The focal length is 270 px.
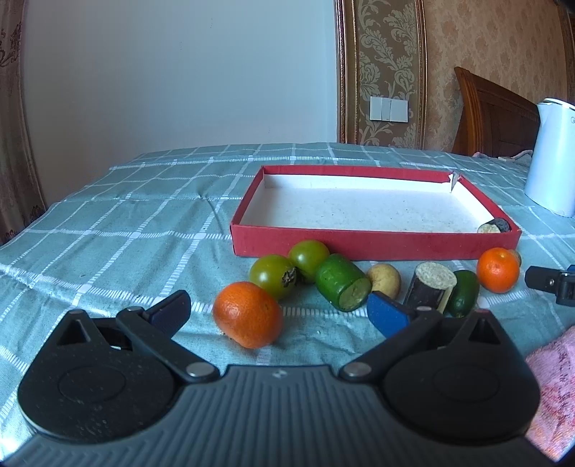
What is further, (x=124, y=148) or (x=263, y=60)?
(x=124, y=148)

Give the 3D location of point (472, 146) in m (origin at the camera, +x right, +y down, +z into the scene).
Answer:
(0.847, -0.355, 0.911)

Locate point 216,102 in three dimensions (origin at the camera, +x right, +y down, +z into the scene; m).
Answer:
(-0.211, -0.421, 0.822)

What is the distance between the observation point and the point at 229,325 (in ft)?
0.47

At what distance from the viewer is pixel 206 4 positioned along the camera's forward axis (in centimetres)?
65.1

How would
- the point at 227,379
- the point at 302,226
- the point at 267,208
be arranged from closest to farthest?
the point at 227,379, the point at 302,226, the point at 267,208

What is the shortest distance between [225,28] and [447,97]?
0.97 meters

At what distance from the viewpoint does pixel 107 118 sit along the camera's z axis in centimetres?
76.5

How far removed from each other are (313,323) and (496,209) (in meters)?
0.28

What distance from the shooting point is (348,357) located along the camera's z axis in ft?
0.48

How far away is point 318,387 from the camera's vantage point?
5.4cm

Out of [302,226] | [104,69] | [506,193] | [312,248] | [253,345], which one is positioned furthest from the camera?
[104,69]

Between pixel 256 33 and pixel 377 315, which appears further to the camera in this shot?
pixel 256 33

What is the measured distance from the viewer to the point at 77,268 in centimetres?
23.0

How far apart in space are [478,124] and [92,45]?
5.232 feet

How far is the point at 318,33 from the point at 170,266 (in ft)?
2.92

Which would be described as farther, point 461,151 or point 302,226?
point 461,151

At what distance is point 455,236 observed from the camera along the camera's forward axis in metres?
0.21

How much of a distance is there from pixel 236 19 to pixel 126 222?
78.7 cm

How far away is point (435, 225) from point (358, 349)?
0.688ft

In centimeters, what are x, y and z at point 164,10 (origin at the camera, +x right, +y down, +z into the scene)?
(-39.7, -75.1, 63.5)

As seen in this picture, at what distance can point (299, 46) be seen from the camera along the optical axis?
75.8 centimetres

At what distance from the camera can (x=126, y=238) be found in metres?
0.28
